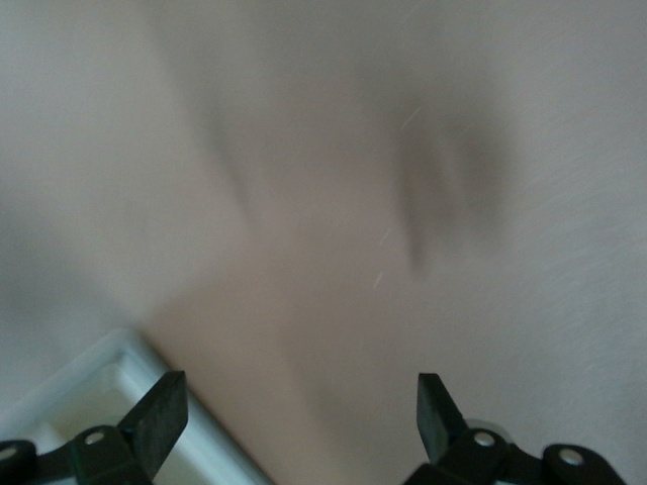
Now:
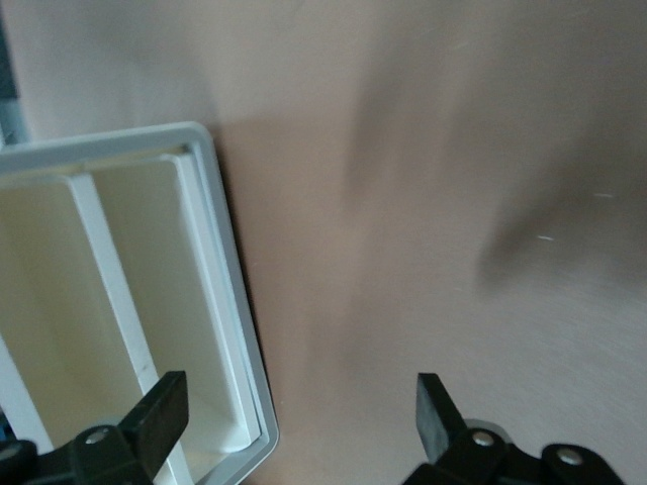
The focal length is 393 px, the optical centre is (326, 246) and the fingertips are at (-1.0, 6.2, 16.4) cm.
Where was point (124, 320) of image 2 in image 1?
out of view
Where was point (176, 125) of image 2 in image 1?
[104, 338]
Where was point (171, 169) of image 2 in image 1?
[113, 373]
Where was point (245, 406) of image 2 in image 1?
out of view
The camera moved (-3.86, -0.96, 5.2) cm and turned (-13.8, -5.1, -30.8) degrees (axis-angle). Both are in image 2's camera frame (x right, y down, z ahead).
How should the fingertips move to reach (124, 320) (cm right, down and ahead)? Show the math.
Same point in image 1: out of view, so can't triangulate
Depth by eye ≈ 24.5 cm
Right of the camera = (x - centre x) × depth / focal length = (124 - 326) × 24.5 / 393 = -12.6 cm
Down from the camera = (y - centre y) × depth / focal length = (320 - 246) × 24.5 / 393 = 4.6 cm
From the fingertips = (right, down, depth) - fingertips = (-12.6, 4.6, 24.5) - (-1.0, 6.2, 16.4) = (-11.6, -1.6, 8.1) cm
Between the fingers? no
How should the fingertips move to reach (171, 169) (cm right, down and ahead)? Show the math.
Same point in image 1: (113, 373)
Lens distortion: small
With the camera's turn undone = (113, 373) rotated by (13.8, 5.1, 30.8) degrees = (149, 166)
Disparity in x = 149 - 171 = -22 px
Pixels from centre = 149 - 326 = -177 px
Depth = (focal length × move right - pixels from centre × move ahead) / disparity = (393 × (-3.86) - (-177) × 5.2) / (-22) = (-1516.98 - (-920.4)) / (-22) = -596.58 / (-22) = 27.1 cm
Right of the camera = (x - centre x) × depth / focal length = (171 - 326) × 27.1 / 393 = -10.7 cm
Down from the camera = (y - centre y) × depth / focal length = (169 - 246) × 27.1 / 393 = -5.3 cm
From the fingertips = (right, down, depth) - fingertips = (-10.7, -5.3, 27.1) - (-1.0, 6.2, 16.4) = (-9.7, -11.5, 10.7) cm
Between the fingers? no
